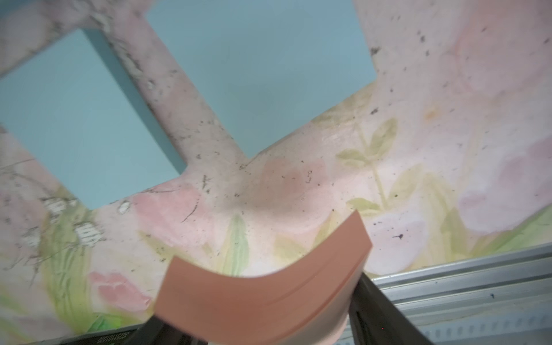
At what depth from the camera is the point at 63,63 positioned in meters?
0.09

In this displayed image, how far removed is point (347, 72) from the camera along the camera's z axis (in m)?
0.09

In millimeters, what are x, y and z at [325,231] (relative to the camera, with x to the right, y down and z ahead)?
(41, 47, 154)

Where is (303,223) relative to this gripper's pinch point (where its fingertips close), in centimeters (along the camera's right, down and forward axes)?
(2.3, -1.1, 5.5)

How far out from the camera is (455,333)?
8.36 inches

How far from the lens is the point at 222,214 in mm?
147

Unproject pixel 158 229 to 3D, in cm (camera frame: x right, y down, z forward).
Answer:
(-9.2, 4.6, 15.6)

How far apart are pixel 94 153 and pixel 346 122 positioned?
5.90 inches

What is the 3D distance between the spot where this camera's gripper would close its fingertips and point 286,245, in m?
0.07

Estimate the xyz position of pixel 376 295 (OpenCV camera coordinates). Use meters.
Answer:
(0.041, 0.047, 0.077)

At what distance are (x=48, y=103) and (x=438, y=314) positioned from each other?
348 mm

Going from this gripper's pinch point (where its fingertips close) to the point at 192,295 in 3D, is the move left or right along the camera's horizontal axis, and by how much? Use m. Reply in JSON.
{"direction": "left", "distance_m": 0.030}

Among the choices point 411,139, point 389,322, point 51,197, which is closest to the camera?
point 389,322

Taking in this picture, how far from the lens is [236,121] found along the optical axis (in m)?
0.10

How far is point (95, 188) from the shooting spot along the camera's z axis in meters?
0.13

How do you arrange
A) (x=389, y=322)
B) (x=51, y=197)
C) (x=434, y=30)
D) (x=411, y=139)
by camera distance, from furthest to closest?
1. (x=51, y=197)
2. (x=411, y=139)
3. (x=434, y=30)
4. (x=389, y=322)

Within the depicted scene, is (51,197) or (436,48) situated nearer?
(436,48)

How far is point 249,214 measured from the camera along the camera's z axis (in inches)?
5.76

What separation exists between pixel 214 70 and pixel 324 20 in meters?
0.05

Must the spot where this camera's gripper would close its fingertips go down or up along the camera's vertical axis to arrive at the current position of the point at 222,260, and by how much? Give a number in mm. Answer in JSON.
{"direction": "down", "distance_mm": 24}

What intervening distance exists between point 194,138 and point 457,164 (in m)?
0.17

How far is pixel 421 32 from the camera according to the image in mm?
93

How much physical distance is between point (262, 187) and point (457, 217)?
14.8 cm

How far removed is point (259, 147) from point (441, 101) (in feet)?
0.34

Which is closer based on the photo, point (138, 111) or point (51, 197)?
point (138, 111)

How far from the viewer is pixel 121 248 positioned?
16.6 cm

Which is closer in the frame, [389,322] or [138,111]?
[389,322]
